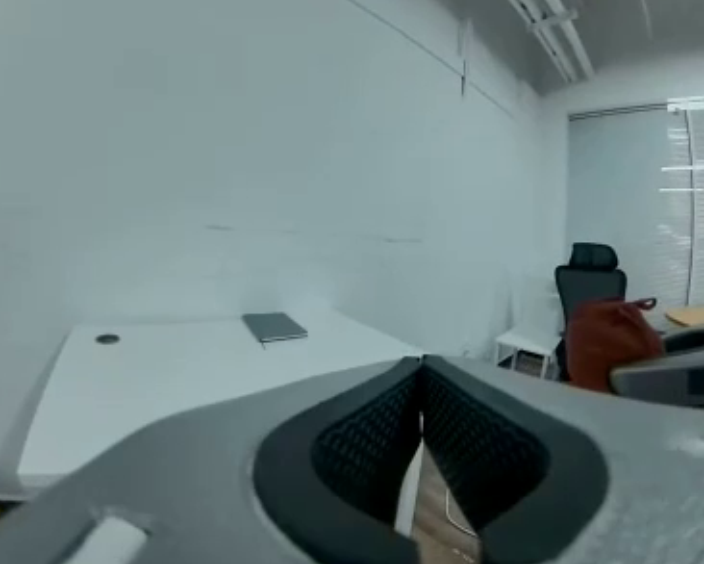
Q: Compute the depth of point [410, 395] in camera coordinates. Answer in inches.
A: 4.1 in
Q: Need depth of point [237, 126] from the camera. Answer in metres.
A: 0.929 m
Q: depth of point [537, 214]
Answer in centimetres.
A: 237.7 cm
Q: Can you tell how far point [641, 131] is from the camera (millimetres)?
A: 1480 mm
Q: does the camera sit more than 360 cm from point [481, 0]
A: no
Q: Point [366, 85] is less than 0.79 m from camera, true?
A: no
